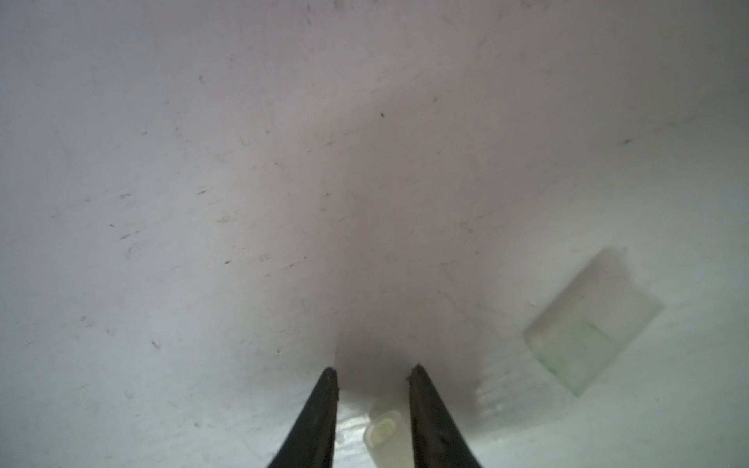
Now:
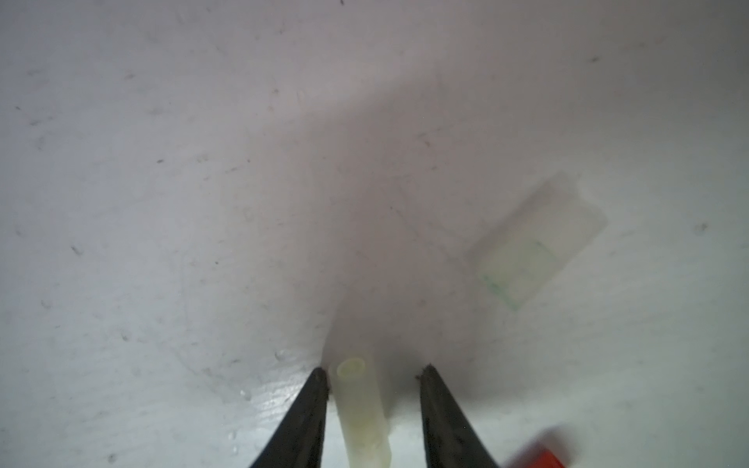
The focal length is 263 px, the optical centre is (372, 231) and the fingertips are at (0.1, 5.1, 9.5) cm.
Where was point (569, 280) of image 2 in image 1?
[630, 363]
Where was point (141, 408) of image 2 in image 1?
out of view
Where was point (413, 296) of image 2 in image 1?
[467, 377]
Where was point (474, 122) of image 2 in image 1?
[515, 207]
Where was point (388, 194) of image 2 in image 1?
[434, 278]
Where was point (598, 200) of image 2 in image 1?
[651, 279]
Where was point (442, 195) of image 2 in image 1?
[488, 277]
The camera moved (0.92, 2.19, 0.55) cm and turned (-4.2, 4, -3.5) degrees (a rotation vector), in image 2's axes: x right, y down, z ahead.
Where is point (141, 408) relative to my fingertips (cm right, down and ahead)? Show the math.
In image 1: out of view, so can't triangulate
Depth by eye ≈ 10.0 cm
Right of the camera ≈ -8.8 cm
Down from the camera ≈ 6.3 cm
From the fingertips = (right, down, depth) - fingertips = (-8.8, 6.3, 10.0) - (0.1, 5.1, 9.5) = (-8.9, 1.2, 0.5) cm
Would the fingertips close on that exact spot? no
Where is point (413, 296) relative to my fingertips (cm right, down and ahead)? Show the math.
In image 1: (467, 377)
Lens distortion: small, but non-square pixels can throw off triangulation
Depth by eye ≈ 9.3 cm
Right of the camera = (x - centre x) · depth / focal length = (413 - 372) · 9.3 / 263 = 1.4 cm
Down from the camera = (y - centre y) · depth / focal length = (296 - 231) · 9.3 / 263 = 2.3 cm
From the fingertips = (right, down, depth) - fingertips = (1.4, 2.3, 9.3) - (0.1, 5.1, 9.5) = (1.3, -2.8, -0.2) cm
Would the fingertips close on that exact spot? no
